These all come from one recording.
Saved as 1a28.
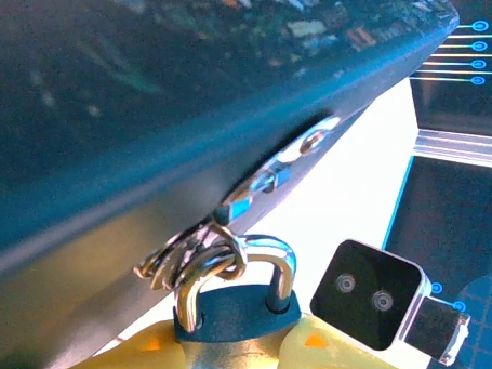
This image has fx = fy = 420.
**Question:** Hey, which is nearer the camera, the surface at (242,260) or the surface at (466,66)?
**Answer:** the surface at (242,260)

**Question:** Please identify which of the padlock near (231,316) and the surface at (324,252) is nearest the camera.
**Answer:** the padlock near (231,316)

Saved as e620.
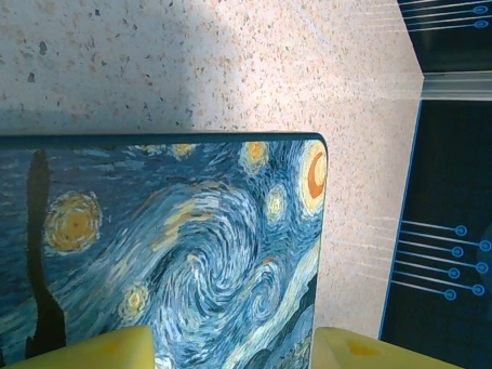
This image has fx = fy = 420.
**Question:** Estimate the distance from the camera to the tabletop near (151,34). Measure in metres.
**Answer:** 0.192 metres

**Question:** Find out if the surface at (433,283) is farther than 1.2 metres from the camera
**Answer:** no

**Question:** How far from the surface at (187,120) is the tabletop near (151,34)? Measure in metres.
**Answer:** 0.048 metres

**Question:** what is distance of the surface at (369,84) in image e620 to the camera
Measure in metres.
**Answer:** 0.486 metres

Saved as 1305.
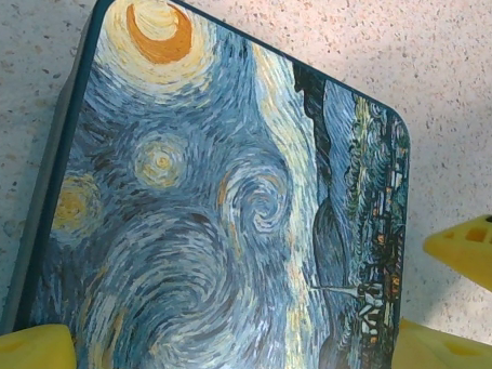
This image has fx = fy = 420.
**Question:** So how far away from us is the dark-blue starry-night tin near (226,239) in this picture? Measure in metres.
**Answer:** 0.119 metres

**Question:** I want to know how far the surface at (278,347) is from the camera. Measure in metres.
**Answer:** 0.125 metres

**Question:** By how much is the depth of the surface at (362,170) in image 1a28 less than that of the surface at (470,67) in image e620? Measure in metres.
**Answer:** 0.187 metres

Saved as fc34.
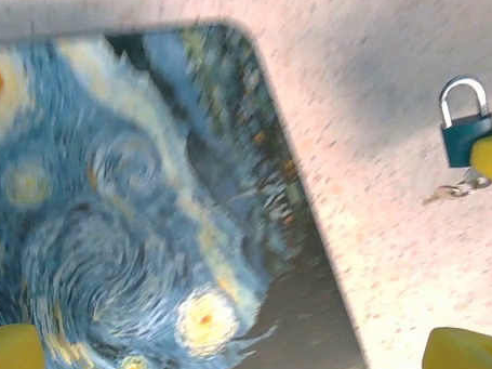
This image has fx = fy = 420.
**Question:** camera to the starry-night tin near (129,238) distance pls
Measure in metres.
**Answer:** 0.143 metres

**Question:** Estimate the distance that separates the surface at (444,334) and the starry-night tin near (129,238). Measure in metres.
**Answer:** 0.099 metres

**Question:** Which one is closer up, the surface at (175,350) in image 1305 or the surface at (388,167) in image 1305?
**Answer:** the surface at (175,350) in image 1305

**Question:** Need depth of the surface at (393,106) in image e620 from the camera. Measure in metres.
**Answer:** 0.589 metres

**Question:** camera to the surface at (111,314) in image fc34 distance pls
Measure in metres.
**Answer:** 0.135 metres

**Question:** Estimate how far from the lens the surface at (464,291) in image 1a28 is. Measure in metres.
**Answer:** 0.684 metres

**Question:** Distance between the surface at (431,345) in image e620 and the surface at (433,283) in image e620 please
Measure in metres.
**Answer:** 0.105 metres

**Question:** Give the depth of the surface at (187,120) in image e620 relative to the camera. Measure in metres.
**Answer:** 0.222 metres

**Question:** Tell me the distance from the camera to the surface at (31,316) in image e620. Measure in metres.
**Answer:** 0.078 metres

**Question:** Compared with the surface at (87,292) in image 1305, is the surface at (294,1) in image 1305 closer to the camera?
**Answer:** no

